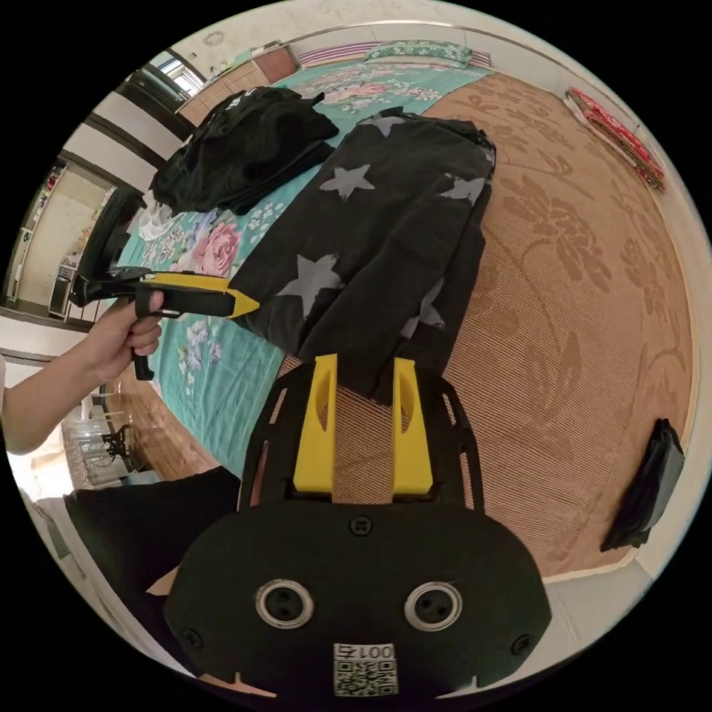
Estimate the true distance between the spot at pixel [543, 417] and the spot at pixel [498, 423]. Use centimeters.
6.4 centimetres.
Check whether the distance from the camera to the spot at pixel [437, 339] is below 50 centimetres. (yes/no)
Yes.
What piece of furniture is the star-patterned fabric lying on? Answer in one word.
Bed
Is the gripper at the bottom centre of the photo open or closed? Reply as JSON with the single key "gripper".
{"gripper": "open"}
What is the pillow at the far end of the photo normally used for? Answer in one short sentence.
It is normally used to support a person's head while they sleep or rest.
which one is more distant the spot at pixel [543, 417] or the floral sheet at pixel [215, 348]
The floral sheet at pixel [215, 348].
What is the direct line distance between the floral sheet at pixel [215, 348] and the spot at pixel [244, 401] (centimeters)?
10.1 centimetres.
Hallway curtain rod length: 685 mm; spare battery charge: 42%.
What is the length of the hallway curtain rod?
The hallway curtain rod is 685 mm long.
